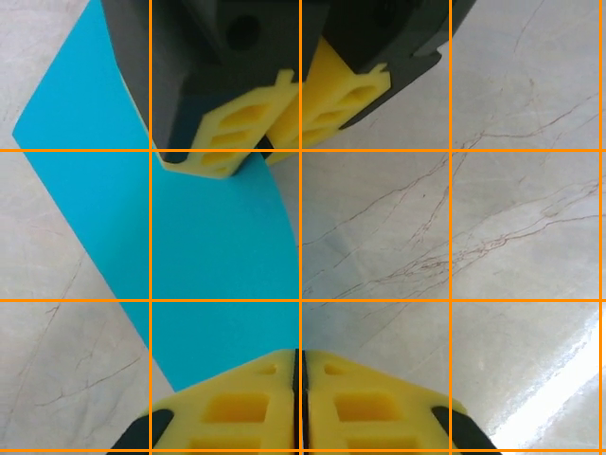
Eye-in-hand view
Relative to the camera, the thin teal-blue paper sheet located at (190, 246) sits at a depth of 14.5cm.
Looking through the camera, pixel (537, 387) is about 11.8cm away.
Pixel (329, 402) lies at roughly 6.4cm from the camera.
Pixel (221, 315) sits 14.2cm from the camera.
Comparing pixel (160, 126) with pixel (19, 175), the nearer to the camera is pixel (160, 126).
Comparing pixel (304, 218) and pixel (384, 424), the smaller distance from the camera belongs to pixel (384, 424).
